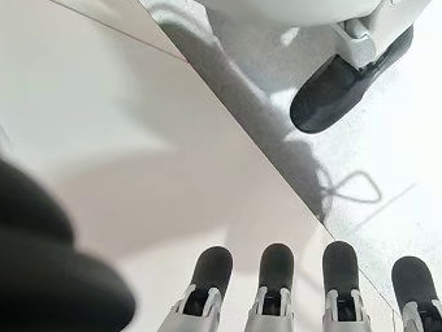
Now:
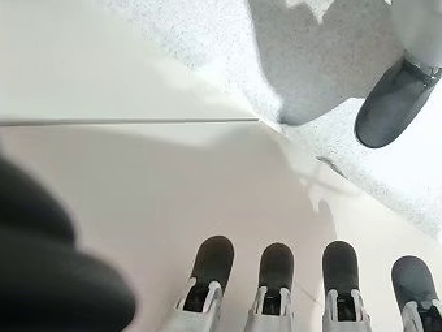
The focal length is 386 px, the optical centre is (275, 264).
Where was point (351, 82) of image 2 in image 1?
[295, 61]
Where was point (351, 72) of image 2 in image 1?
[297, 50]
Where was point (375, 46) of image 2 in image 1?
[323, 30]
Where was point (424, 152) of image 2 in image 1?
[348, 150]
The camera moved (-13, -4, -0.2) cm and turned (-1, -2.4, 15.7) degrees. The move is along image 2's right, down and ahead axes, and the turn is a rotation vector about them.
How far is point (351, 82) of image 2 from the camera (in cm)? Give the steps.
Same point in image 1: (295, 61)
Lens distortion: small
Without the rotation = (295, 61) rotated by (1, 2.4, -15.7) degrees = (254, 52)
Shift in x = 254 − 351 = -97 px
Pixels from centre = 254 − 275 = -21 px
Depth = (focal length × move right − pixels from centre × move ahead) ÷ shift = (386 × (-13) − (-21) × (-0.2)) ÷ (-97) = (-5018 − 4.2) ÷ (-97) = -5022.2 ÷ (-97) = 51.8 cm
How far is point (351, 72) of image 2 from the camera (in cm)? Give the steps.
Same point in image 1: (297, 50)
Lens distortion: small
Without the rotation = (297, 50) rotated by (1, 2.4, -15.7) degrees = (253, 41)
Shift in x = 253 − 351 = -98 px
Pixels from centre = 253 − 275 = -22 px
Depth = (focal length × move right − pixels from centre × move ahead) ÷ shift = (386 × (-13) − (-22) × (-0.2)) ÷ (-98) = (-5018 − 4.4) ÷ (-98) = -5022.4 ÷ (-98) = 51.2 cm
